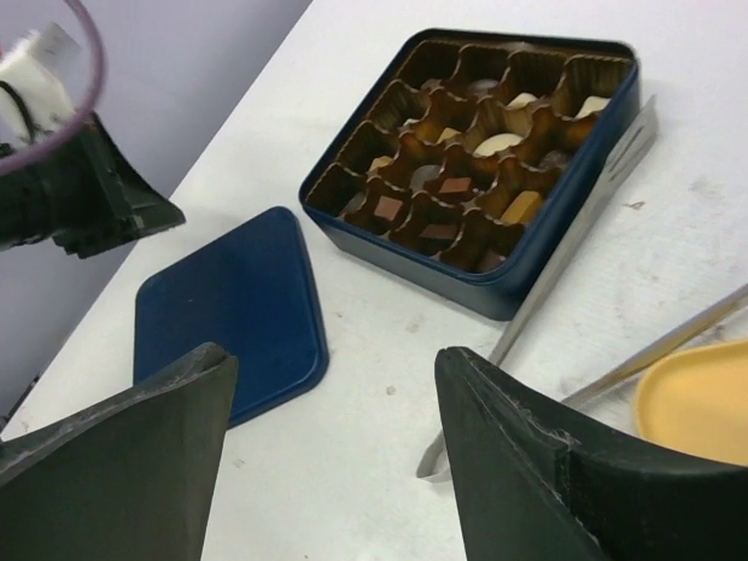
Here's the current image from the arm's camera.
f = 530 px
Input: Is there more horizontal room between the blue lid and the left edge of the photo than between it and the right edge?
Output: No.
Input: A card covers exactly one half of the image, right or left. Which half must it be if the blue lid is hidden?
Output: Left.
